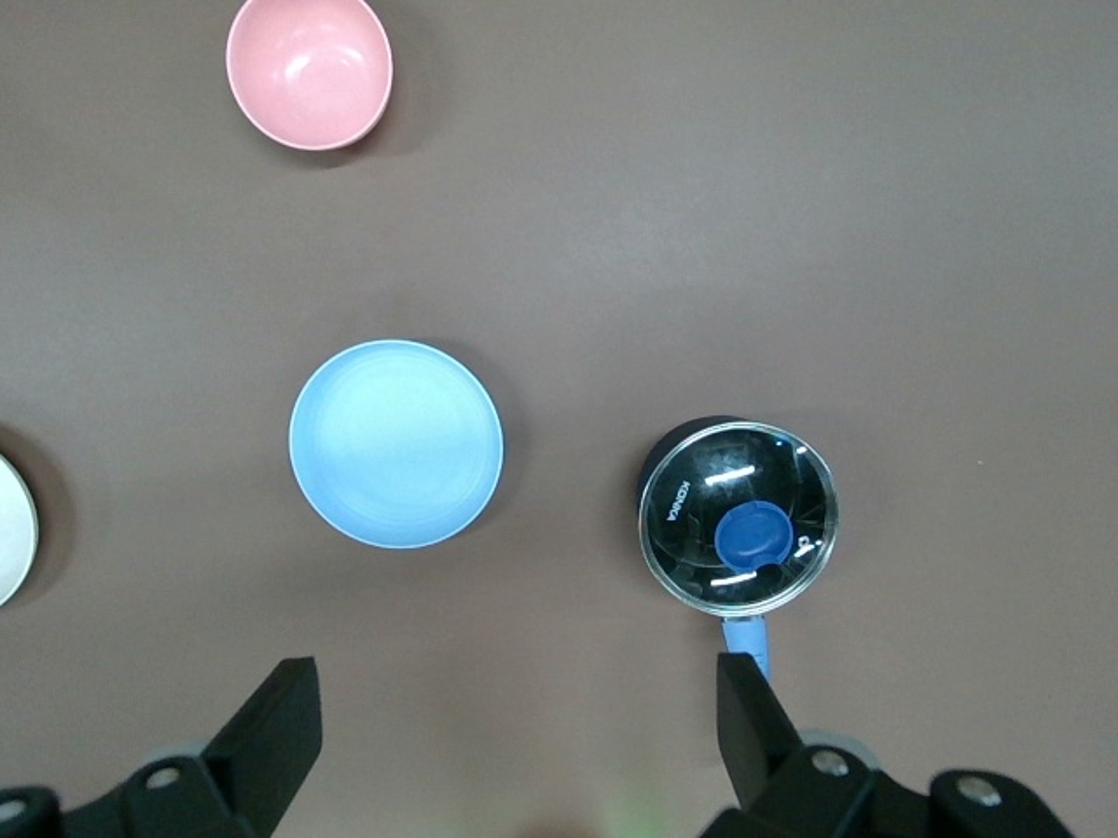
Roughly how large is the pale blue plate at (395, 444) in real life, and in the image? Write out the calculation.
Physical size ≈ 20.0 cm
Edges: (289, 445), (503, 445)
Size in pixels = 503 - 289 = 214 px
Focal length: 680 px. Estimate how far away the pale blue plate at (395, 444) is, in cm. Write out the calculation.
Depth = focal length · physical size / size in pixels = 680 · 20.0 / 214 = 63.6 cm
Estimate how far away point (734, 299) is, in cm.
63.2
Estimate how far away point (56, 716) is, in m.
0.697
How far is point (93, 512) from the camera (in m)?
0.664
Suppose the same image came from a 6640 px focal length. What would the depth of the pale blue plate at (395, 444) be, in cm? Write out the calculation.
Depth = focal length · physical size / size in pixels = 6640 · 20.0 / 214 = 620.6 cm
